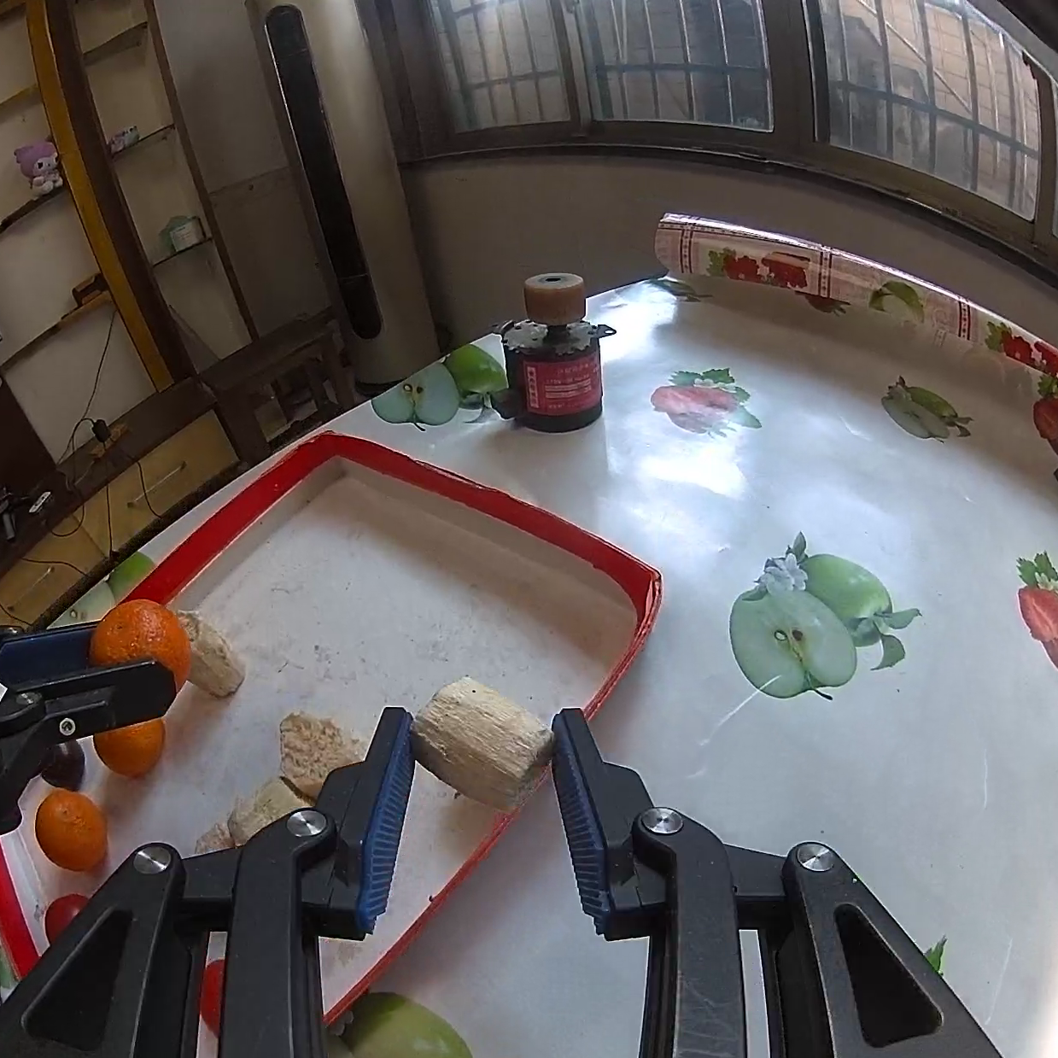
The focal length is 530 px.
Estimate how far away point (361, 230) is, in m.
1.440
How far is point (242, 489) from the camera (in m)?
0.257
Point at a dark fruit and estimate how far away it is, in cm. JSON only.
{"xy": [64, 761], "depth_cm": 18.3}
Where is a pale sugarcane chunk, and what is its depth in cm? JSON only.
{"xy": [263, 803], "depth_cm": 14.7}
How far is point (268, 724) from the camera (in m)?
0.202
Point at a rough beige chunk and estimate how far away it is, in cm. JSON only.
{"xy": [472, 738], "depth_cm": 11.1}
